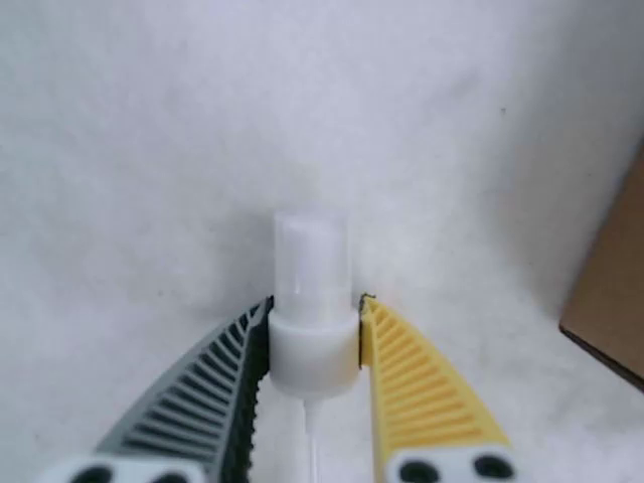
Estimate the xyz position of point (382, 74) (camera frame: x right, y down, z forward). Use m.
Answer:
(0.018, -0.041, 0.116)

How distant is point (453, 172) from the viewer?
4.87 inches

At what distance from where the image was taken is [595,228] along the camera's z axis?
0.433 feet

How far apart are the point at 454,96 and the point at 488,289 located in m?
0.055

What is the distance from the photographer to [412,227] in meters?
0.127

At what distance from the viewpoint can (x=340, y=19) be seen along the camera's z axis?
11.3 centimetres

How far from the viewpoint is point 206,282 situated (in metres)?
0.129

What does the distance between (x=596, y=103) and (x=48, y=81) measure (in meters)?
0.140

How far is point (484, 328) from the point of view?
0.136m

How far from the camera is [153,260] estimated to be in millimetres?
127

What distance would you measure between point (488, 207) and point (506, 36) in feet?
0.143

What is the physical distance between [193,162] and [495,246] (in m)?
0.086

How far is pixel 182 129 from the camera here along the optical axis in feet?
0.384

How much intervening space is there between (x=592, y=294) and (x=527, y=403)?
0.130 feet

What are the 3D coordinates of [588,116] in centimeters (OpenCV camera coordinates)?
(7.3, -3.2, 12.1)

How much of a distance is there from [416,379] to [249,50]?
86 mm

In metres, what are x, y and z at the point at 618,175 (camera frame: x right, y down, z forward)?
(0.084, -0.017, 0.126)

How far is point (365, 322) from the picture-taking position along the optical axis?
11.4 cm
